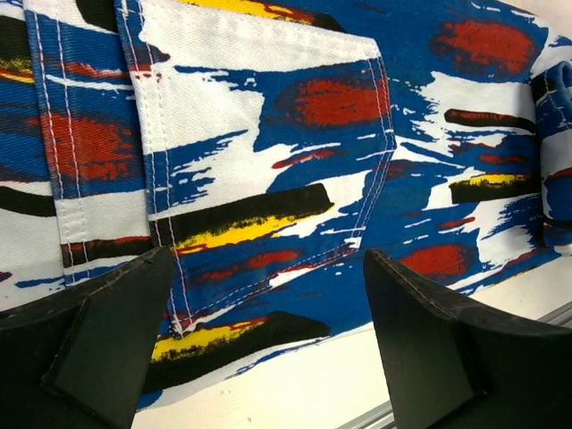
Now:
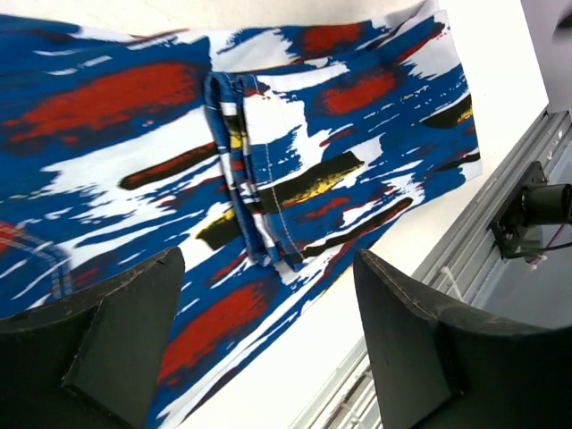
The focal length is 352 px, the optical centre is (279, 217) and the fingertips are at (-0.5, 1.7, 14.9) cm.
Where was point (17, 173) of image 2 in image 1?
[422, 66]
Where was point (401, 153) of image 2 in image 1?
out of view
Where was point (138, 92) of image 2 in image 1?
[504, 47]
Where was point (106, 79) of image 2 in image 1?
[497, 25]
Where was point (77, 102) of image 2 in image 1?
[479, 32]
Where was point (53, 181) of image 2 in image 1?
[427, 85]
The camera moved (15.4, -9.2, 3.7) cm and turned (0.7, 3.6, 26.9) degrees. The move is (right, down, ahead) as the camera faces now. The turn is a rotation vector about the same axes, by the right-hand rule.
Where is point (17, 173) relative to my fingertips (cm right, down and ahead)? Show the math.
Match in image 1: (422, 66)
Lens distortion: small
Corrected for the turn = (422, 66) rotated by (-0.7, -3.6, -26.9) degrees = (317, 31)
Shift in x = 317 - 17 = 300 px
Pixels from centre = 317 - 279 = 38 px
Depth = (focal length * move right - pixels from centre * move ahead) / shift = (352 * 15.4 - 38 * 3.7) / 300 = (5420.8 - 140.6) / 300 = 5280.2 / 300 = 17.6 cm
Right of the camera ≈ -13.3 cm
Down from the camera ≈ -2.2 cm
Offset = (right, down, depth) - fingertips = (-13.3, -2.2, 17.6) - (-0.5, 1.7, 14.9) = (-12.8, -3.9, 2.7) cm
If I closed now, would that point be between the fingertips? no
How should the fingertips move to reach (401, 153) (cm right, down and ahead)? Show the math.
Match in image 1: out of view, so can't triangulate
Estimated depth ≈ 34.1 cm
Right of the camera = (x - centre x) * depth / focal length = (401 - 279) * 34.1 / 352 = 11.8 cm
Down from the camera = (y - centre y) * depth / focal length = (153 - 217) * 34.1 / 352 = -6.2 cm
Offset = (right, down, depth) - fingertips = (11.8, -6.2, 34.1) - (-0.5, 1.7, 14.9) = (12.3, -7.9, 19.2) cm
If I closed now, would that point be between the fingertips? no
